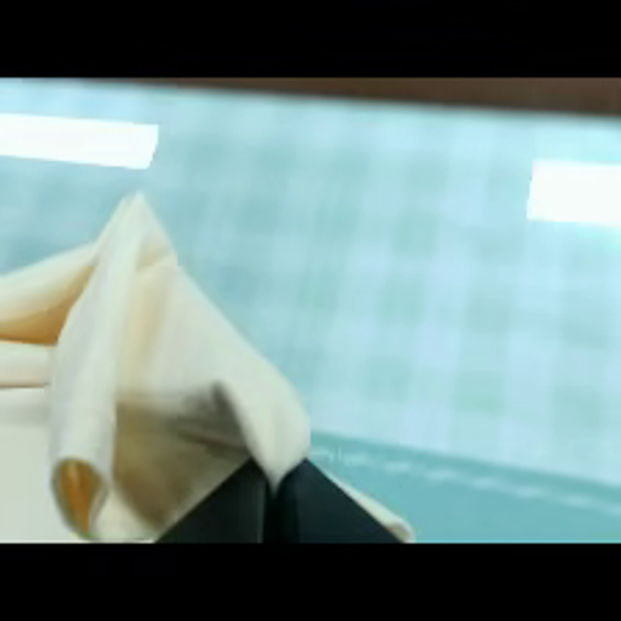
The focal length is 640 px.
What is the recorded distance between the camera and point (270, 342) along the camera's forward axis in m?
0.595

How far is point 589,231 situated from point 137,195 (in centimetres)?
44.8

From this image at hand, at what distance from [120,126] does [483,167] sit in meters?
0.394

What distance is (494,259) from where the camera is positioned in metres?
0.591

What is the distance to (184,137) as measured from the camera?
0.699 metres

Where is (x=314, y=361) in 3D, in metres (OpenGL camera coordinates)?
(0.041, -0.015, -0.581)

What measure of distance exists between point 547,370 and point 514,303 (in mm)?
68

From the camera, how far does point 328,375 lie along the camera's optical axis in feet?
1.883

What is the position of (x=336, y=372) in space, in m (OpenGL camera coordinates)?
(0.061, -0.025, -0.573)

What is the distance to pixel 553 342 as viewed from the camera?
0.554 meters

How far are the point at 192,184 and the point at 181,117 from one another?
0.302ft

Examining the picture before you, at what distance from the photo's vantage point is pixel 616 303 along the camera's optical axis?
0.559 meters

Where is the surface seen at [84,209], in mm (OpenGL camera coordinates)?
(-199, 146, -682)

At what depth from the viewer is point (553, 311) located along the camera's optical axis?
1.852ft

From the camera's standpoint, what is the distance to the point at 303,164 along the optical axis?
661 mm

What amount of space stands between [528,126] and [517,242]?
0.131 meters

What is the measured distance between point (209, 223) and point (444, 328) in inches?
10.19

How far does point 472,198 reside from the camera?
61.9 centimetres
